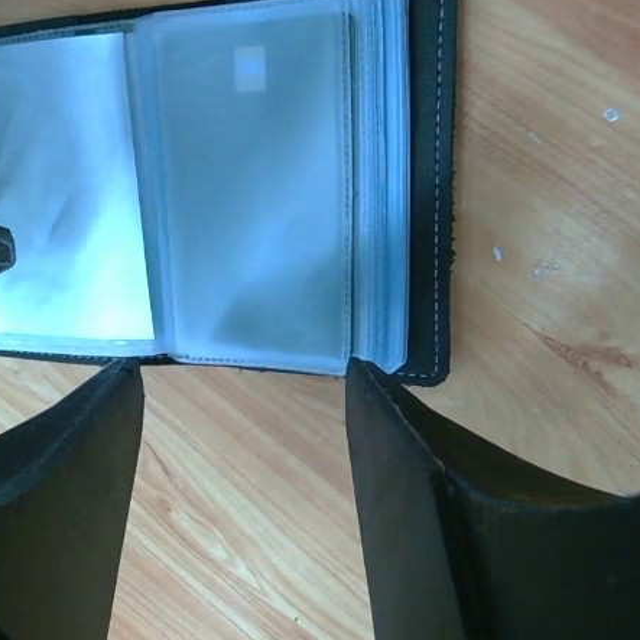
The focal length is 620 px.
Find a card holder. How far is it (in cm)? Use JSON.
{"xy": [254, 304], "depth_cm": 17.1}
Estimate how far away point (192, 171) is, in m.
0.167
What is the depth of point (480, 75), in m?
0.148
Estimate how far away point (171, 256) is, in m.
0.177
